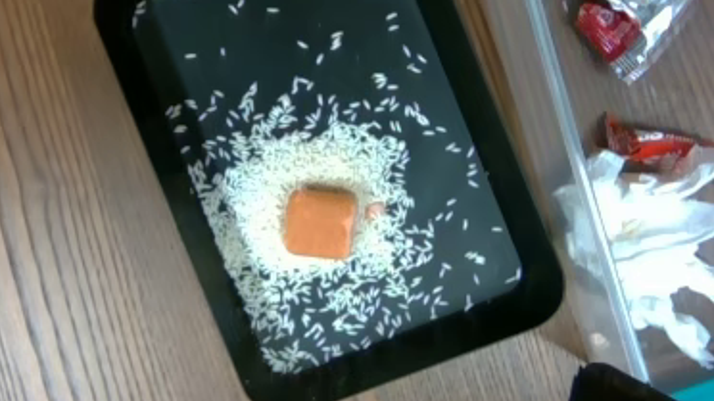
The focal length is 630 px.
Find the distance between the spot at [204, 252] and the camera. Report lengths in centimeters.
37.6

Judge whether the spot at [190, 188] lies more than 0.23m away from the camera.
Yes

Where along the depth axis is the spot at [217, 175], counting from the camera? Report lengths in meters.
0.375

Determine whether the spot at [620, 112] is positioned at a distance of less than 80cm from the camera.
Yes

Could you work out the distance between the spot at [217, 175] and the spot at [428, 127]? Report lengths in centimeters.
13.1

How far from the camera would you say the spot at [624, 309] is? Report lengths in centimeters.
30.0

